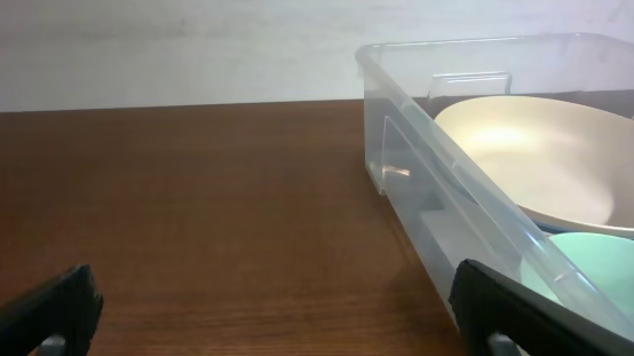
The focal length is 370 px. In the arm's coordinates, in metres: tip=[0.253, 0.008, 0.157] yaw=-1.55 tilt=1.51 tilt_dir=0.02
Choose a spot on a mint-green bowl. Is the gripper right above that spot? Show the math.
Mint-green bowl: at (599, 270)
Going straight down, the gripper lands: below the picture
Gap right in the picture ≈ 0.205 m
Gap up in the picture ≈ 0.104 m
Picture right, in the arm's axes = (cos(yaw), sin(yaw)) = (cos(-1.55), sin(-1.55)) = (0.021, -1.000)
Picture up, in the arm's axes = (-sin(yaw), cos(yaw)) = (1.000, 0.021)
Move = gap right * picture right + gap up * picture up = 0.205 * (0.021, -1.000) + 0.104 * (1.000, 0.021) = (0.108, -0.203) m
Target = tip + move = (0.253, 0.008) + (0.108, -0.203) = (0.361, -0.195) m
Distance to move = sqrt(0.108^2 + (-0.203)^2) = 0.230 m
Lined up (within 0.02 m)? 0.230 >= 0.02, so no
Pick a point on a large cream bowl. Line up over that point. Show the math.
Large cream bowl: at (536, 156)
Going straight down, the gripper lands: below the picture
Gap right in the picture ≈ 0.265 m
Gap up in the picture ≈ 0.268 m
Picture right, in the arm's axes = (cos(yaw), sin(yaw)) = (cos(-1.55), sin(-1.55)) = (0.021, -1.000)
Picture up, in the arm's axes = (-sin(yaw), cos(yaw)) = (1.000, 0.021)
Move = gap right * picture right + gap up * picture up = 0.265 * (0.021, -1.000) + 0.268 * (1.000, 0.021) = (0.274, -0.259) m
Target = tip + move = (0.253, 0.008) + (0.274, -0.259) = (0.527, -0.251) m
Distance to move = sqrt(0.274^2 + (-0.259)^2) = 0.377 m
Already lined up (within 0.02 m)? 0.377 >= 0.02, so no
